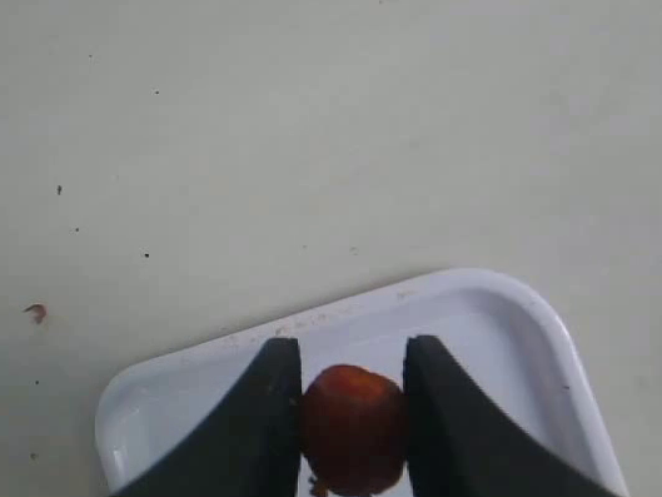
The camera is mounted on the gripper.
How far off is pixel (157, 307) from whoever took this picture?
26 centimetres

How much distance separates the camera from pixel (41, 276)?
29 centimetres

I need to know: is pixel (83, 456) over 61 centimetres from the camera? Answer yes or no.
no

